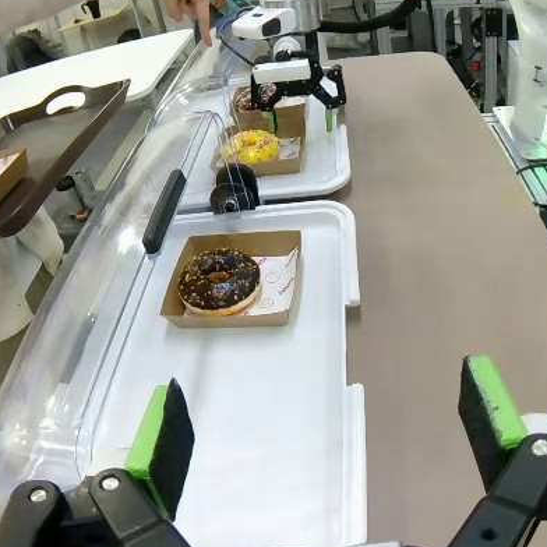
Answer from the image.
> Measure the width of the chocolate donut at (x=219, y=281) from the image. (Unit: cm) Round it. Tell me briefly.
My estimate is 9cm.
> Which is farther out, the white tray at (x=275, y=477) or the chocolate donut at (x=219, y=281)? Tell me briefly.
Looks like the chocolate donut.
